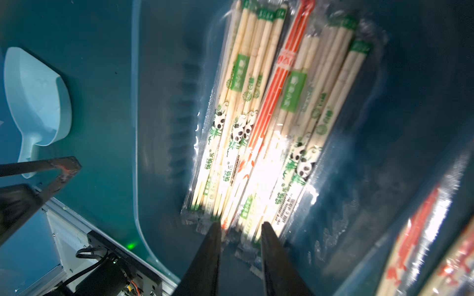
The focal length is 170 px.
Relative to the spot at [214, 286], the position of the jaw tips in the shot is higher.
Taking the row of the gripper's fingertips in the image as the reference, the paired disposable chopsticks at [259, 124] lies above it.
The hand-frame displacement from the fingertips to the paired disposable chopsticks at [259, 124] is 2 cm to the right, 4 cm up and 6 cm forward.
